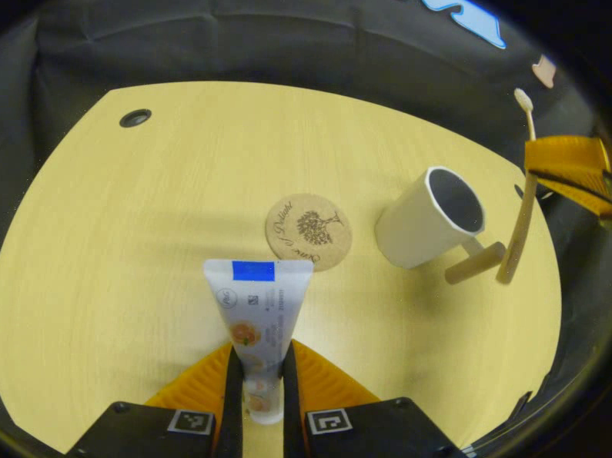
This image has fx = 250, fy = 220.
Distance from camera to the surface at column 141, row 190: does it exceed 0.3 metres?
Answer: No
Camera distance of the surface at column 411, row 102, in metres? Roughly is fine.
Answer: About 0.53 metres
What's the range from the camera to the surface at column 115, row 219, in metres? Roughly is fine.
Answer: About 0.19 metres
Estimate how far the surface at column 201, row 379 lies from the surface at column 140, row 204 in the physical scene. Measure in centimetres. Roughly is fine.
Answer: About 20 centimetres
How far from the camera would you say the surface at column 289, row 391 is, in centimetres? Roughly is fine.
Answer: About 8 centimetres
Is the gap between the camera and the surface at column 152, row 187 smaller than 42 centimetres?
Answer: Yes
